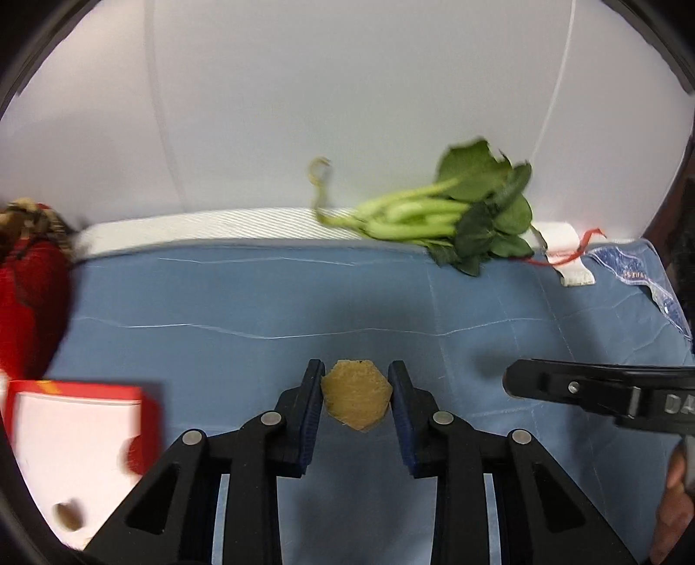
(1) How far are the spot at pixel (554,381) and the spot at pixel (335,330) from each other, in m?
Solution: around 0.140 meters
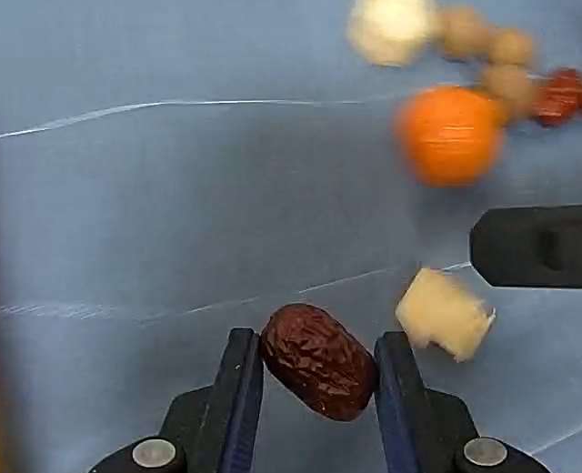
(2) How far are the spot at pixel (215,176) and the spot at pixel (552,139) from each other, in m?
Solution: around 0.129 meters
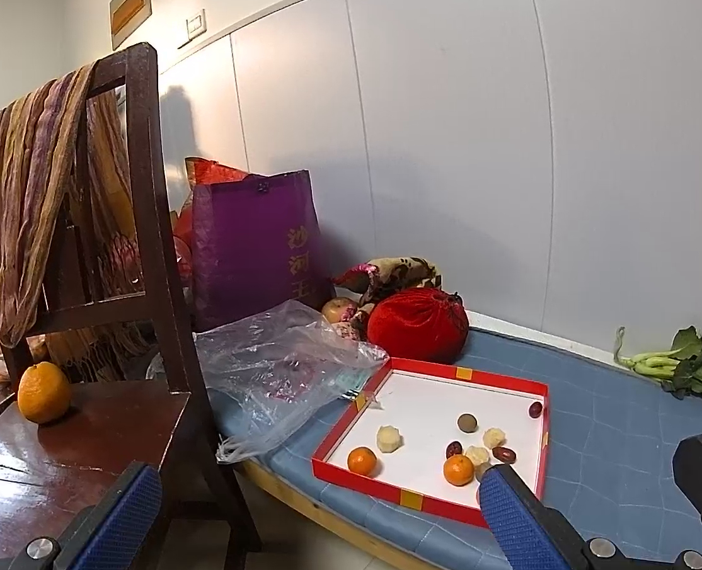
(3) How far are the spot at pixel (142,328) and the spot at pixel (132,297) from each other, in m?
Solution: around 0.277 meters
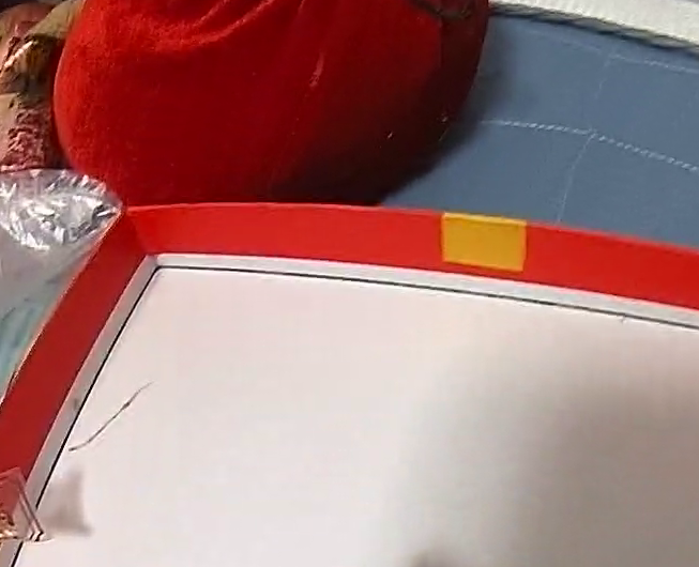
(4) How far are the spot at pixel (618,61) and the spot at pixel (608,61) from each other, in m?
Solution: around 0.005 meters
